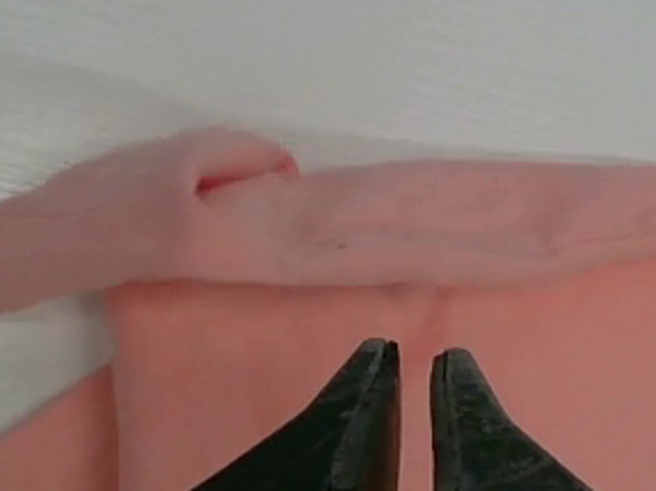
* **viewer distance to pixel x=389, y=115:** 334 millimetres.
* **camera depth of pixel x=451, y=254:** 330 millimetres.
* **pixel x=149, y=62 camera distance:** 311 millimetres.
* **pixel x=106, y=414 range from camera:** 302 millimetres.
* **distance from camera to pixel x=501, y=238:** 339 millimetres.
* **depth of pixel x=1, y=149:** 297 millimetres.
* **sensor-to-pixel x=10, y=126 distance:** 297 millimetres.
